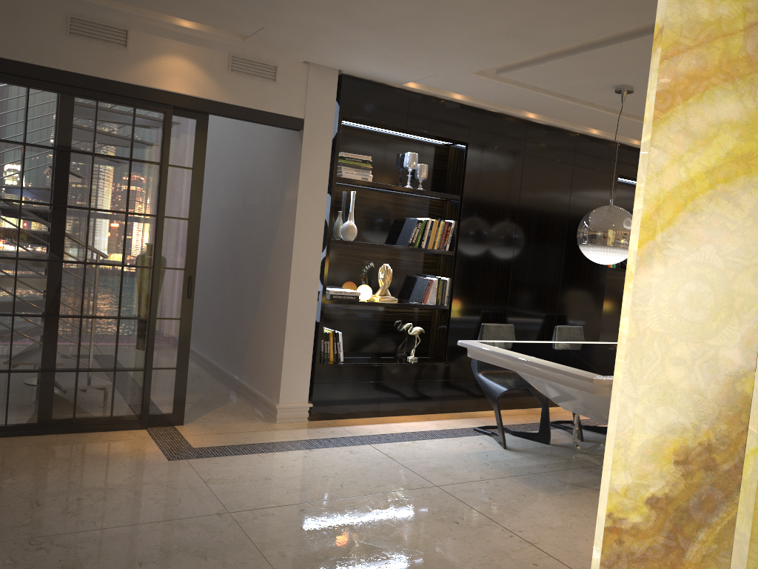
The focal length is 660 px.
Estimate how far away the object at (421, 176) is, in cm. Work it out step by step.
Edge pixels: (422, 163), (419, 190)
Actual size ~ 22.1 cm
Apparent size = sqrt((422 - 419)**2 + (190 - 163)**2) = 27 px
Distance from the camera = focal length * actual size / apparent size = 660 * 22.1 / 27 = 540.2 cm
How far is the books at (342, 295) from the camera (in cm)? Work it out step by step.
Edge pixels: (326, 293), (359, 295)
Actual size ~ 26.3 cm
Apparent size = sqrt((359 - 326)**2 + (295 - 293)**2) = 33 px
Distance from the camera = focal length * actual size / apparent size = 660 * 26.3 / 33 = 526.0 cm
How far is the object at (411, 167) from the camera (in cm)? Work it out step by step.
Edge pixels: (411, 152), (407, 188)
Actual size ~ 30.1 cm
Apparent size = sqrt((411 - 407)**2 + (188 - 152)**2) = 36 px
Distance from the camera = focal length * actual size / apparent size = 660 * 30.1 / 36 = 551.8 cm
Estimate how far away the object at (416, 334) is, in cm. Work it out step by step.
Edge pixels: (416, 326), (415, 362)
Actual size ~ 30.7 cm
Apparent size = sqrt((416 - 415)**2 + (362 - 326)**2) = 36 px
Distance from the camera = focal length * actual size / apparent size = 660 * 30.7 / 36 = 562.8 cm
